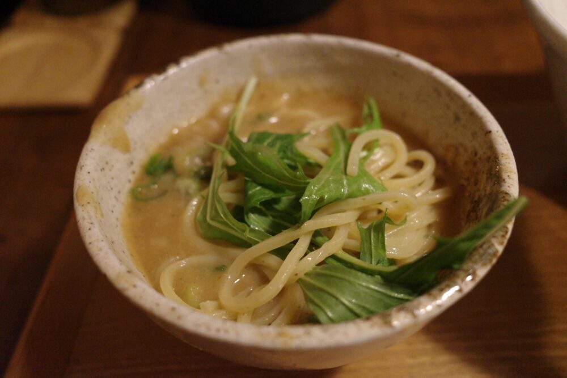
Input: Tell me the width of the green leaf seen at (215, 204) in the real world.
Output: 0.9 inches
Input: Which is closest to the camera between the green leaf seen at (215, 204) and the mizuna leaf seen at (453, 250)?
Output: the mizuna leaf
